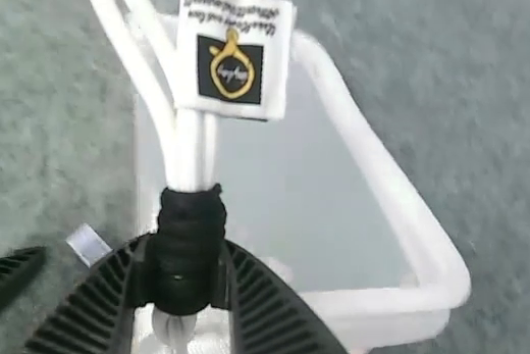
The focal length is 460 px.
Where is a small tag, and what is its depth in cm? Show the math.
Pixel: (234, 37)
Endpoints: (177, 47), (289, 59)
Size in the image = sqrt((289 - 177)^2 + (59 - 47)^2) = 113 px
Real size ≈ 2.8 cm
Distance from the camera = focal length * real size / size in the image = 460 * 2.8 / 113 = 11.4 cm
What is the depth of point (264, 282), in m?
0.112
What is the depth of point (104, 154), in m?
0.296
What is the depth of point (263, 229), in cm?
31.9
